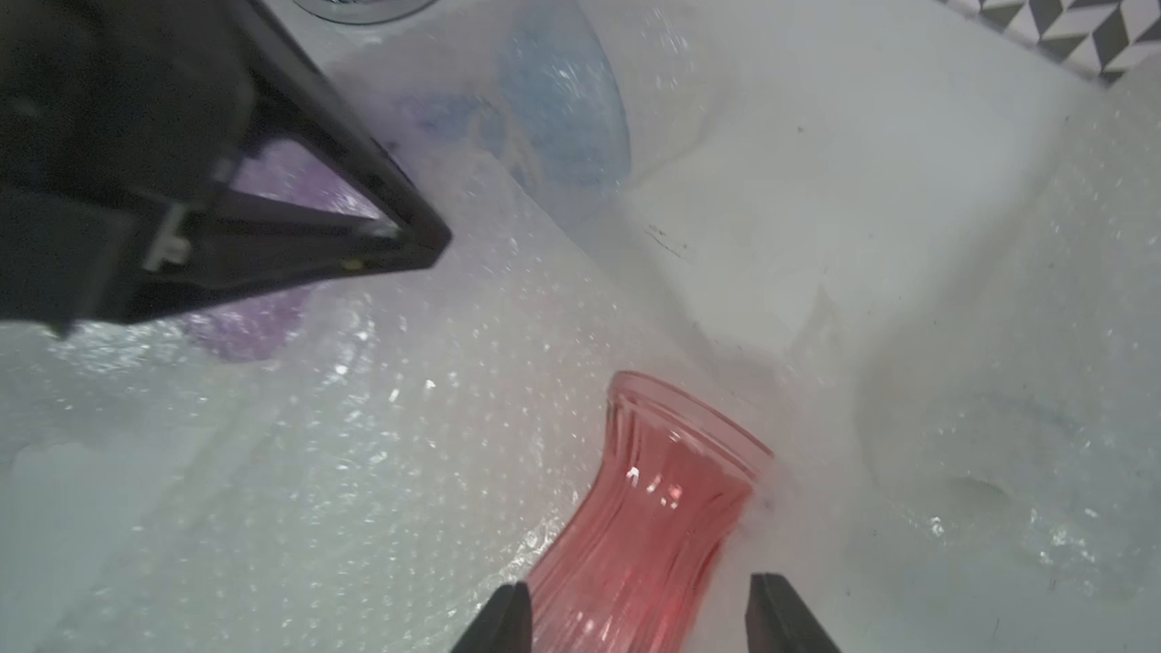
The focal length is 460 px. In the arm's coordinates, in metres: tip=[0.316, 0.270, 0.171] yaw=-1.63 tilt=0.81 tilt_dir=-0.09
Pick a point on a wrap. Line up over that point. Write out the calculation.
Wrap: pixel (319, 486)
Where the gripper would land: (590, 550)
Offset right in the picture ≈ -0.144 m
Offset up in the picture ≈ 0.029 m
Picture right, in the arm's axes = (cos(yaw), sin(yaw)) = (cos(-1.63), sin(-1.63)) = (-0.059, -0.998)
Picture up, in the arm's axes = (-sin(yaw), cos(yaw)) = (0.998, -0.059)
Move = offset right × picture right + offset up × picture up = -0.144 × (-0.059, -0.998) + 0.029 × (0.998, -0.059) = (0.037, 0.142) m
Target = tip + move = (0.316, 0.270) + (0.037, 0.142) = (0.353, 0.412) m
Length of the move = √(0.037² + 0.142²) = 0.147 m
Lined up already (within 0.02 m)? 0.147 ≥ 0.02, so no
